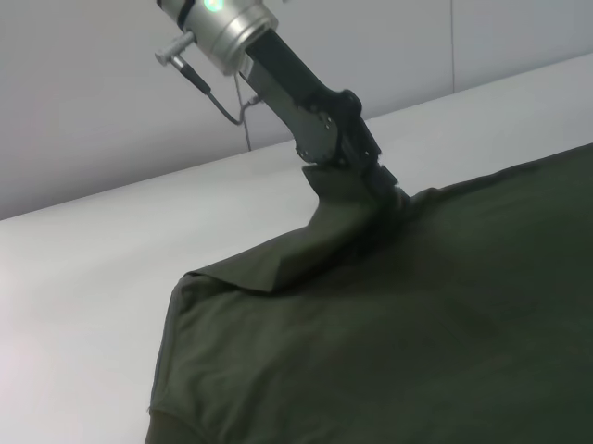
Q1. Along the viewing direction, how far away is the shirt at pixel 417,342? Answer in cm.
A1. That's 38.3 cm.

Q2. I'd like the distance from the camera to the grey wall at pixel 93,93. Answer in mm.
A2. Approximately 799 mm.

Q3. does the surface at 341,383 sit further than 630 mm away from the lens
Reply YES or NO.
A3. NO

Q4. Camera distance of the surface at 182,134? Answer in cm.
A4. 86.7 cm or so.

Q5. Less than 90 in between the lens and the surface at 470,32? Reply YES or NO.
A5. YES

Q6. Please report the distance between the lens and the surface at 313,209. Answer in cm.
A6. Maybe 63.1 cm.

